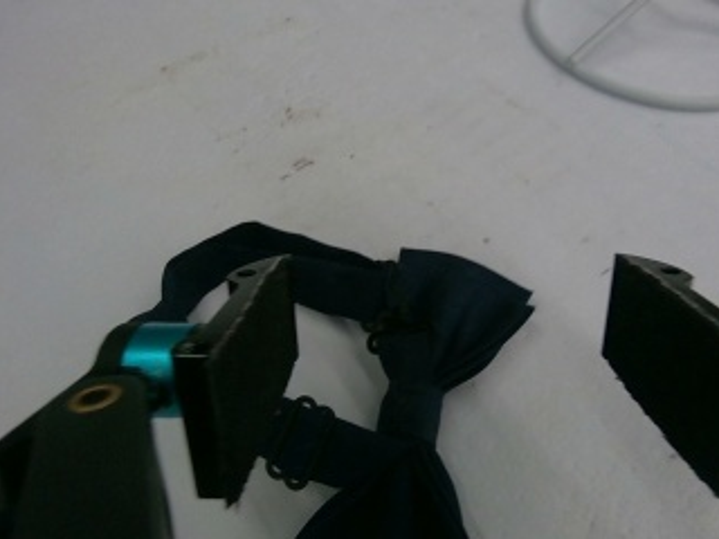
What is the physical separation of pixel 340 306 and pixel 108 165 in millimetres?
127

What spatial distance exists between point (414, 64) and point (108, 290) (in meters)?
0.17

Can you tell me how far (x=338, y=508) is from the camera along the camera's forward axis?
4.95 inches

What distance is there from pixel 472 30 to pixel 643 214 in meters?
0.14

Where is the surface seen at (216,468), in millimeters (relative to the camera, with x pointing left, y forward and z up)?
(20, 72, -29)

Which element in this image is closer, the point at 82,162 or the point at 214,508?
the point at 214,508

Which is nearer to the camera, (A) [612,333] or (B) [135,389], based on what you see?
(B) [135,389]

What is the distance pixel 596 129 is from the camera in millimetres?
211

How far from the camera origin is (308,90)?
23.5cm

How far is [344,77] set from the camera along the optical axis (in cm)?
23.9

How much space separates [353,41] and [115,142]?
4.95 inches

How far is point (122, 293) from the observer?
0.18m

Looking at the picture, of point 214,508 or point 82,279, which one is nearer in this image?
point 214,508

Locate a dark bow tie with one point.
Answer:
(419, 335)

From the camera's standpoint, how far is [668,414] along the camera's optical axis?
82 mm

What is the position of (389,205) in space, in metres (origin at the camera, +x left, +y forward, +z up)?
(-0.013, 0.194, 0.025)

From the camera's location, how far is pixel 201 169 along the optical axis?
211 mm

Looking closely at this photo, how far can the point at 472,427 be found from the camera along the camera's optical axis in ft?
0.48
